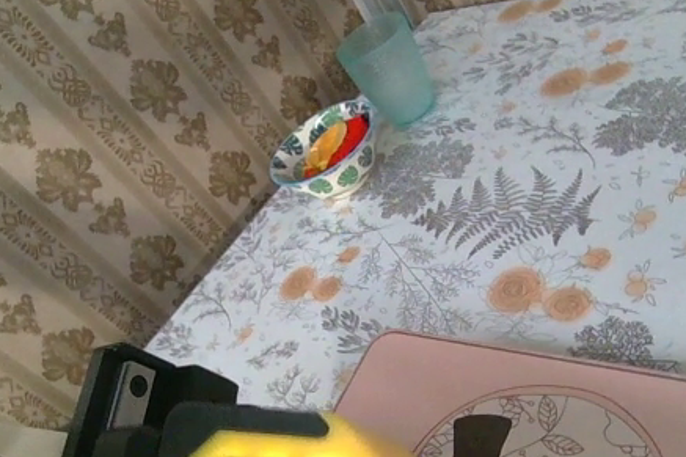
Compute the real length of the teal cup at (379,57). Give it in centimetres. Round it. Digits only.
11
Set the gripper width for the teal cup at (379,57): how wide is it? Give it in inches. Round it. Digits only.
3
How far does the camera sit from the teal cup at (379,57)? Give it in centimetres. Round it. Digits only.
58
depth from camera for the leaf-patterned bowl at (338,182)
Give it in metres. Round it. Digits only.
0.59
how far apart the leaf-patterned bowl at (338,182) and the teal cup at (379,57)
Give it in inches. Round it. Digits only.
5
